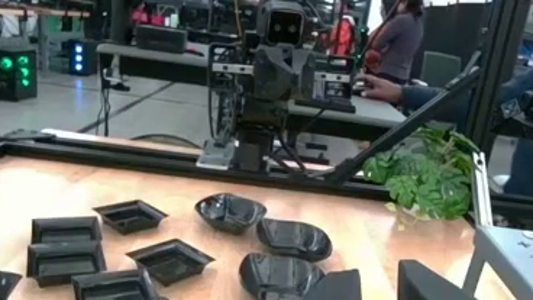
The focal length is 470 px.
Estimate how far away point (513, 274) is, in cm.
22.7
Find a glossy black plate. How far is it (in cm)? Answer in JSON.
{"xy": [231, 212], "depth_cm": 58.7}
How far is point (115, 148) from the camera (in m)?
0.772
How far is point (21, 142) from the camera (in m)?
0.712
